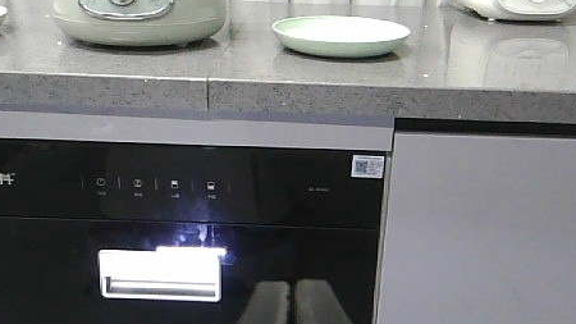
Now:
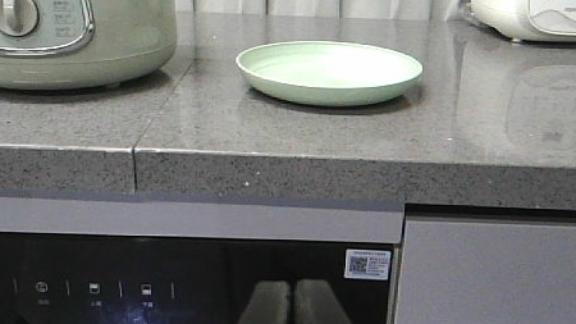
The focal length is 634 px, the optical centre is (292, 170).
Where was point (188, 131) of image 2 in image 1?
[243, 70]
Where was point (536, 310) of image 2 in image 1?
[489, 200]
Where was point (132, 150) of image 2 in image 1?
[206, 80]
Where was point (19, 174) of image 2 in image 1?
[130, 97]
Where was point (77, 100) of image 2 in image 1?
[159, 53]
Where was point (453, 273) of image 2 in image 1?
[429, 172]
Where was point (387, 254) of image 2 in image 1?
[381, 158]
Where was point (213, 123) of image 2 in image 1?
[258, 66]
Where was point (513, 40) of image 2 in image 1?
[489, 19]
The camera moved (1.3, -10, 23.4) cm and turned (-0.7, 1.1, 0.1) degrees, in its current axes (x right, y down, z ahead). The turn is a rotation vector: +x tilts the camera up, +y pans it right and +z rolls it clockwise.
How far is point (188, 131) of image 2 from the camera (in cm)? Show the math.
Same point in image 1: (243, 70)
Lens distortion: small
Without the rotation = (243, 70) rotated by (0.7, -1.1, -0.1) degrees = (230, 62)
Disparity in y = 62 - 131 = -69 px
Pixels from centre = 62 - 170 = -108 px
Depth = (focal length · move down - pixels from centre · move ahead) / disparity = (634 · (-10) - (-108) · 23.4) / (-69) = (-6340 - (-2527.2)) / (-69) = -3812.8 / (-69) = 55.3 cm
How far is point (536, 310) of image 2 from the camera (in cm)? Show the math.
Same point in image 1: (489, 200)
Lens distortion: small
Without the rotation = (489, 200) rotated by (0.7, -1.1, -0.1) degrees = (476, 192)
Disparity in y = 192 - 310 = -118 px
Pixels from centre = 192 - 170 = 22 px
Depth = (focal length · move down - pixels from centre · move ahead) / disparity = (634 · (-10) - 22 · 23.4) / (-118) = (-6340 - 514.8) / (-118) = -6854.8 / (-118) = 58.1 cm
